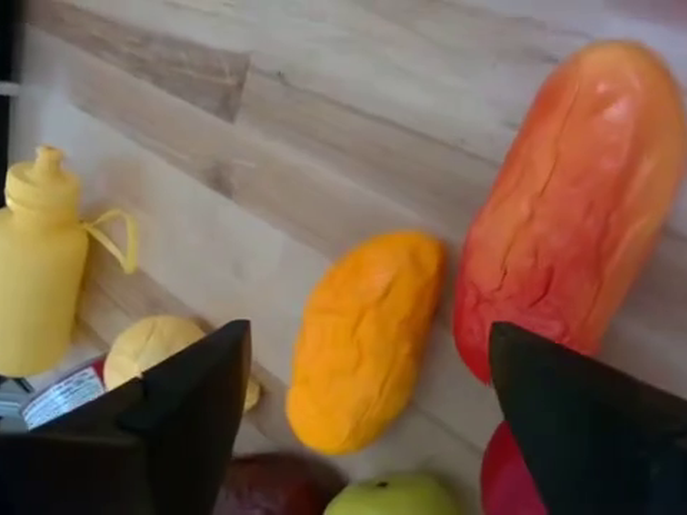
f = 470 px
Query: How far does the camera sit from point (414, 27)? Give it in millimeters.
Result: About 204 mm
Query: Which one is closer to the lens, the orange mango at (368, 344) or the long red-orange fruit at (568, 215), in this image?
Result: The long red-orange fruit
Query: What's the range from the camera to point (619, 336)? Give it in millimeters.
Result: About 181 mm
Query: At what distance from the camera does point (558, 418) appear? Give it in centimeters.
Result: About 8.0 cm
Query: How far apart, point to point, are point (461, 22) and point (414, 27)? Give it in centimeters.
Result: About 2.1 cm
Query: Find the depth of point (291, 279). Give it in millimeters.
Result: About 266 mm
